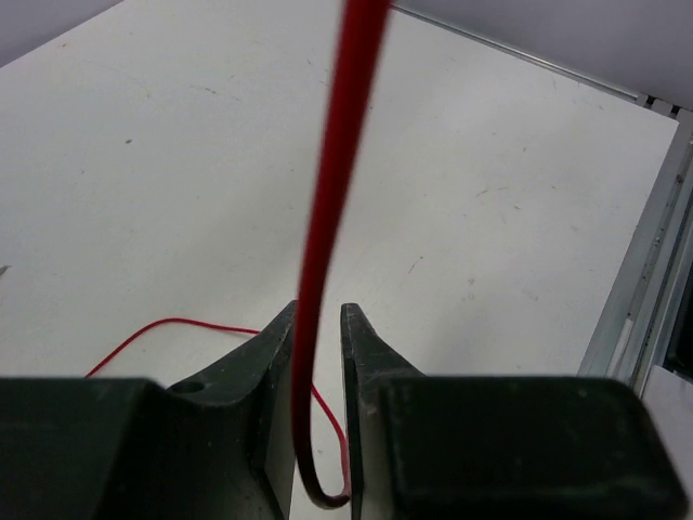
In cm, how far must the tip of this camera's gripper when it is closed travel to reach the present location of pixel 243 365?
6.3

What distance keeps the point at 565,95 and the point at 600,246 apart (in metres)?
0.215

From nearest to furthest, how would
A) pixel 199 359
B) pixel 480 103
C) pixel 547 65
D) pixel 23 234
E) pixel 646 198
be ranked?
pixel 199 359 < pixel 23 234 < pixel 646 198 < pixel 480 103 < pixel 547 65

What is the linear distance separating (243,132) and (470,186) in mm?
248

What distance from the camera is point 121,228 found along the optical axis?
39.5cm

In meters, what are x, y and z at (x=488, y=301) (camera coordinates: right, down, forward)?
(0.130, 0.032, 0.366)

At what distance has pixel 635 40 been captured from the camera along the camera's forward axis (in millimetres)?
517

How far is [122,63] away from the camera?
20.30 inches

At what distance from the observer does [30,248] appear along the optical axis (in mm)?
381

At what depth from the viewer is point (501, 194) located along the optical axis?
1.397ft

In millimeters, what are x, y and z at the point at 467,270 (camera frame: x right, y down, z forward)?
(116, 6, 381)

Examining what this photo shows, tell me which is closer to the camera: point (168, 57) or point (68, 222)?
point (68, 222)

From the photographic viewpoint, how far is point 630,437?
3.2 centimetres

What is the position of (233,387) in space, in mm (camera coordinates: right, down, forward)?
(-19, 22, 75)

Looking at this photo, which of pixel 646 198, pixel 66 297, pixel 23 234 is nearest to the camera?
pixel 66 297

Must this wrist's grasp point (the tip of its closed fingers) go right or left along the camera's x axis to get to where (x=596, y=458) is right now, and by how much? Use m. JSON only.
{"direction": "right", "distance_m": 0.024}

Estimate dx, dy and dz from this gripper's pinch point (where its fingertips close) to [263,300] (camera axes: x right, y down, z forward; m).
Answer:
(-0.058, 0.014, 0.212)

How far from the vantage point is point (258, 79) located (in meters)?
0.506

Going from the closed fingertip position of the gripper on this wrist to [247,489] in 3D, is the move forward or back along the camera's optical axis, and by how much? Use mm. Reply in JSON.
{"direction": "back", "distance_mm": 82}

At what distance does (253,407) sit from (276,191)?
0.373 m

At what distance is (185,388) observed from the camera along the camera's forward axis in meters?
0.075

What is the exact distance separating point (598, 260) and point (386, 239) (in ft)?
0.646

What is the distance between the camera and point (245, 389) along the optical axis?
0.240 feet

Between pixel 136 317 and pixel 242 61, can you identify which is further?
pixel 242 61

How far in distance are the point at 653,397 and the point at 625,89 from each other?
0.406 meters

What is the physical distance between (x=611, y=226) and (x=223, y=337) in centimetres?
37.6

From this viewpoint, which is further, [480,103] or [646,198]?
[480,103]
